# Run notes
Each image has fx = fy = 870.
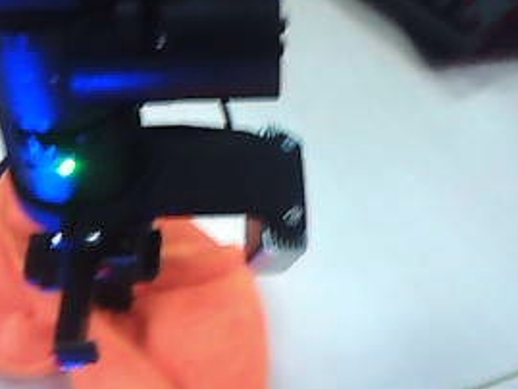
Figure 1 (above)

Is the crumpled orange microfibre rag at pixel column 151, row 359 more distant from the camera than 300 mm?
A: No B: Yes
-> B: Yes
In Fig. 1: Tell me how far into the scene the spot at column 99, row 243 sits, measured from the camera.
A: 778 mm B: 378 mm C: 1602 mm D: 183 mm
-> B: 378 mm
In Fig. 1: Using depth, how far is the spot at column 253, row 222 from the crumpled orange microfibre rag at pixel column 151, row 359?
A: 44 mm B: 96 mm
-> B: 96 mm
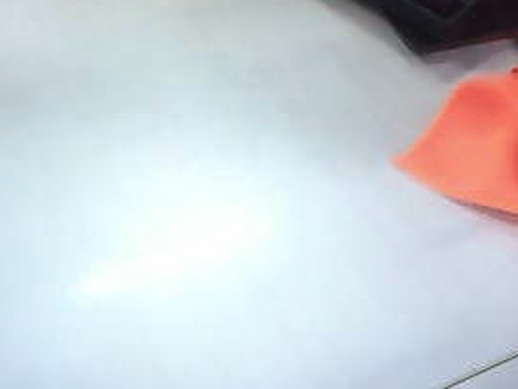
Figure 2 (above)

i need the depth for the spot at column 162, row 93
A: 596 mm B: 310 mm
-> A: 596 mm
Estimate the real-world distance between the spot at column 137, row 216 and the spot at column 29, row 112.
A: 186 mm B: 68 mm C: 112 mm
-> C: 112 mm
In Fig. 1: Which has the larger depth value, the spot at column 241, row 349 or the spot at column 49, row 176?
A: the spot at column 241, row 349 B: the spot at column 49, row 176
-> A: the spot at column 241, row 349
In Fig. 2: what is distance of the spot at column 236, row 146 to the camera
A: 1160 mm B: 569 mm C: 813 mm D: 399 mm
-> B: 569 mm
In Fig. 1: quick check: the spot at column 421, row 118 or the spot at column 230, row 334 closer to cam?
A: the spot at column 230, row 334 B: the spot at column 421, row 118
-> A: the spot at column 230, row 334
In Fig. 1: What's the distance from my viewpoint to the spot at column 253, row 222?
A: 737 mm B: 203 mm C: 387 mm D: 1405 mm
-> C: 387 mm
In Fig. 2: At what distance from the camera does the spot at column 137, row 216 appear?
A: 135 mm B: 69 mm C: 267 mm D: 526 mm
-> D: 526 mm
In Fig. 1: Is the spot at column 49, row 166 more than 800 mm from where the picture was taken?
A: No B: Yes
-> A: No
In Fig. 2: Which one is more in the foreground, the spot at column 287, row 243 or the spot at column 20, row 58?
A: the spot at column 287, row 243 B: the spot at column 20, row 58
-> A: the spot at column 287, row 243
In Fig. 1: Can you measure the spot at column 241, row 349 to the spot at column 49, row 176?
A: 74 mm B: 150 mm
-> B: 150 mm
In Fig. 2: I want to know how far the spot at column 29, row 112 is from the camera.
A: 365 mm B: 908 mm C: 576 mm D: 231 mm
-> C: 576 mm
